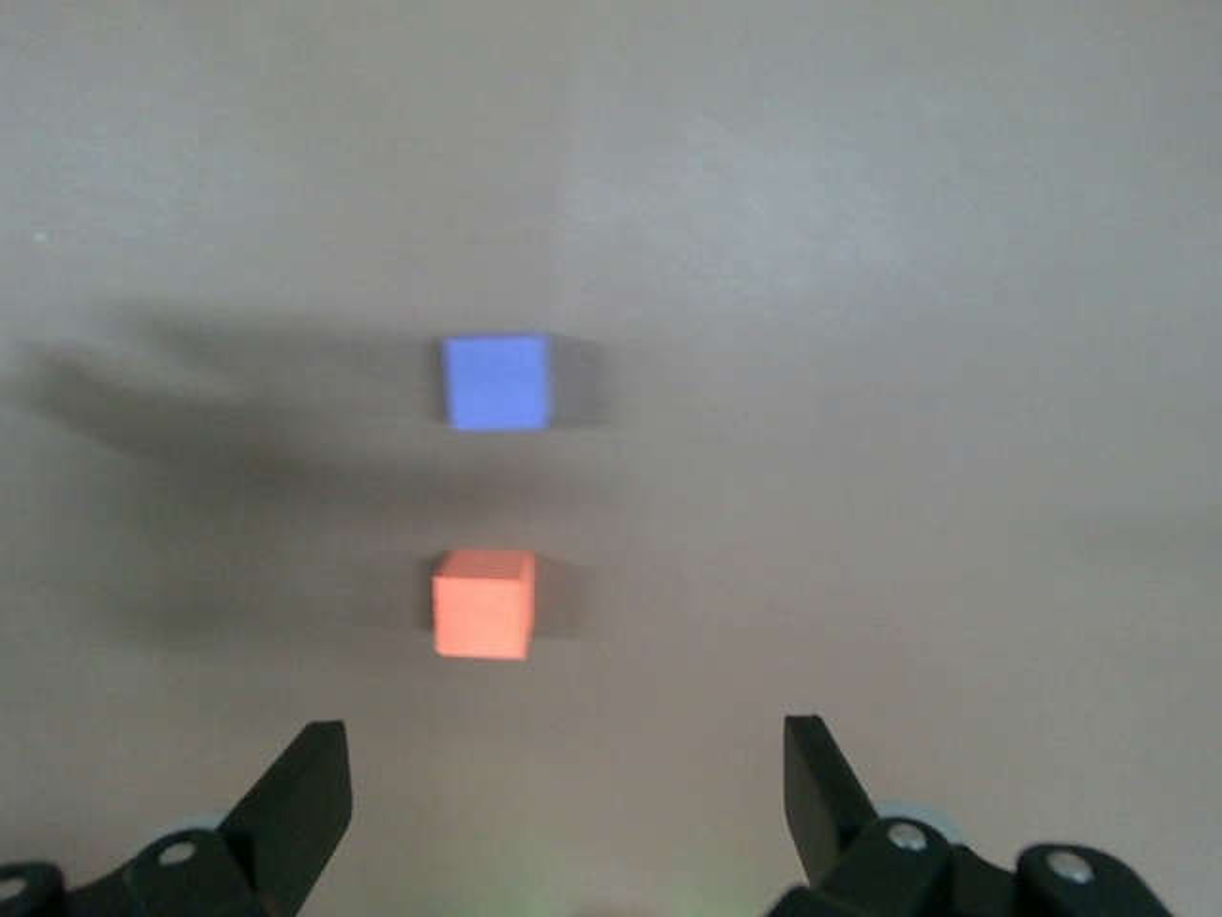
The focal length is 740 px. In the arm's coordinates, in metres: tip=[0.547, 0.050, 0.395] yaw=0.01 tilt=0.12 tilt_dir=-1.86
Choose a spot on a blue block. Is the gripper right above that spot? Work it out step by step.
Blue block: pixel (499, 373)
Where the gripper would land: (615, 417)
Offset right in the picture ≈ -0.075 m
Offset up in the picture ≈ 0.040 m
Picture right, in the arm's axes = (cos(yaw), sin(yaw)) = (cos(0.01), sin(0.01)) = (1.000, 0.010)
Picture up, in the arm's axes = (-sin(yaw), cos(yaw)) = (-0.010, 1.000)
Move = offset right · picture right + offset up · picture up = -0.075 · (1.000, 0.010) + 0.040 · (-0.010, 1.000) = (-0.075, 0.039) m
Target = tip + move = (0.547, 0.050) + (-0.075, 0.039) = (0.472, 0.089) m
Length of the move = √((-0.075)² + 0.039²) = 0.085 m
Lined up (within 0.02 m)? 0.085 ≥ 0.02, so no
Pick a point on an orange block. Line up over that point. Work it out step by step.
Orange block: pixel (482, 587)
Where the gripper would land: (615, 417)
Offset right in the picture ≈ -0.096 m
Offset up in the picture ≈ -0.115 m
Picture right, in the arm's axes = (cos(yaw), sin(yaw)) = (cos(0.01), sin(0.01)) = (1.000, 0.010)
Picture up, in the arm's axes = (-sin(yaw), cos(yaw)) = (-0.010, 1.000)
Move = offset right · picture right + offset up · picture up = -0.096 · (1.000, 0.010) + (-0.115) · (-0.010, 1.000) = (-0.095, -0.116) m
Target = tip + move = (0.547, 0.050) + (-0.095, -0.116) = (0.452, -0.066) m
Length of the move = √((-0.095)² + (-0.116)²) = 0.150 m
Lined up before the move (within 0.02 m)? 0.150 ≥ 0.02, so no
